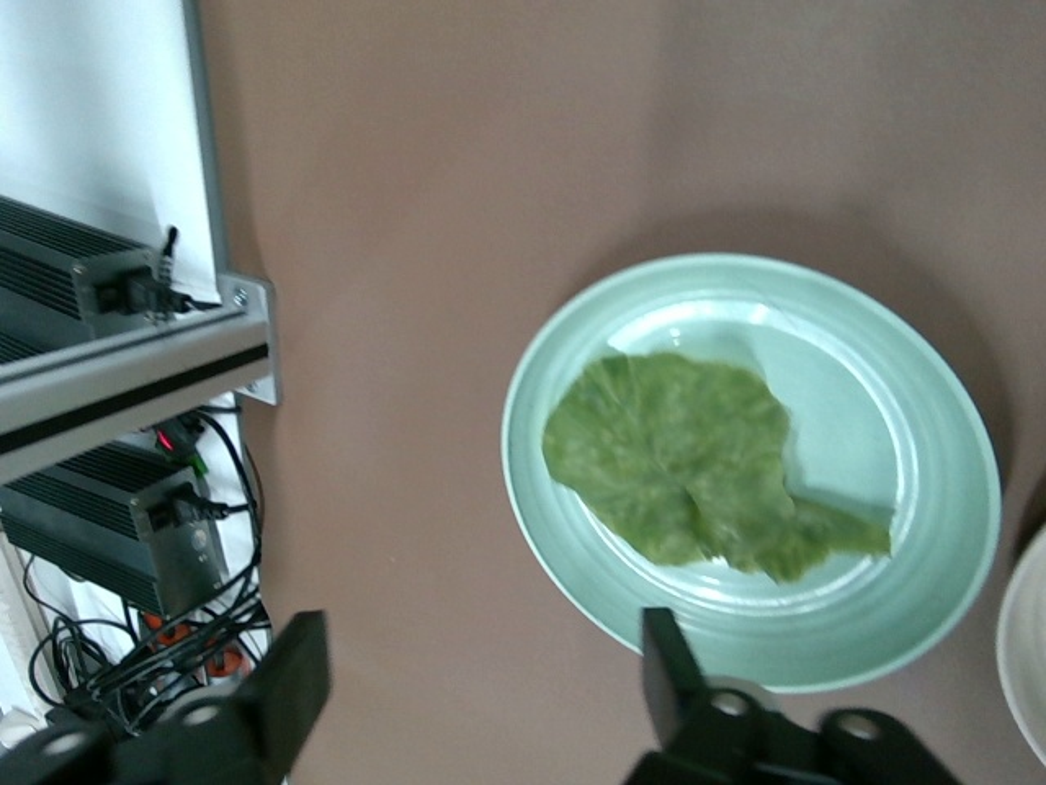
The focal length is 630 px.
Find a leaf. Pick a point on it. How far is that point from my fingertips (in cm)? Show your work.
Where the fingertips would meet: at (485, 625), depth ≈ 16.4 cm
Leaf: at (666, 442), depth ≈ 27.3 cm
Ahead = object depth − fingertip depth = 27.3 − 16.4 = 10.9 cm
Right of the fingertips ≈ 7.1 cm
Down from the fingertips ≈ -3.9 cm
Straight-line distance = √(ahead² + right² + down²) = √(10.9² + 7.1² + (-3.9)²) = 13.6 cm
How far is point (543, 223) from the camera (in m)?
0.281
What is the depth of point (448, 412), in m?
0.344
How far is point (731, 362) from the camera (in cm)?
26.0
